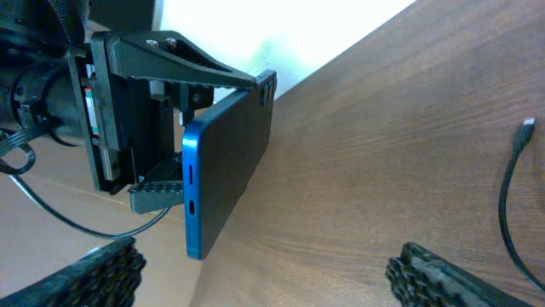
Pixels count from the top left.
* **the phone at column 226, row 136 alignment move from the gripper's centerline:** left by 23 mm; up by 20 mm
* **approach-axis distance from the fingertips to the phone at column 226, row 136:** 61 mm
